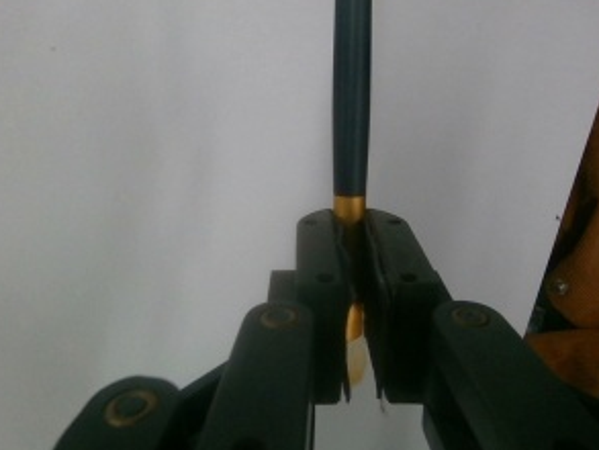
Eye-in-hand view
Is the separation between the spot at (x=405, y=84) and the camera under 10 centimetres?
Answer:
No
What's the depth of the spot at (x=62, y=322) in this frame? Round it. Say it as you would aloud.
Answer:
Eighteen centimetres
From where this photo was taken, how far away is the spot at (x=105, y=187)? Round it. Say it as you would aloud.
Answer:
Eighteen centimetres
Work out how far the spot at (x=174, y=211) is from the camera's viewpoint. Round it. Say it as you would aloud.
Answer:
Eighteen centimetres
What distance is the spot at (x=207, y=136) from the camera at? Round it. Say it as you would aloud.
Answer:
Nineteen centimetres
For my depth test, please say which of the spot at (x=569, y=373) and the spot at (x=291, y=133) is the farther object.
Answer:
The spot at (x=569, y=373)
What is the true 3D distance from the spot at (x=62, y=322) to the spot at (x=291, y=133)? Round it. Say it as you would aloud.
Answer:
Twelve centimetres
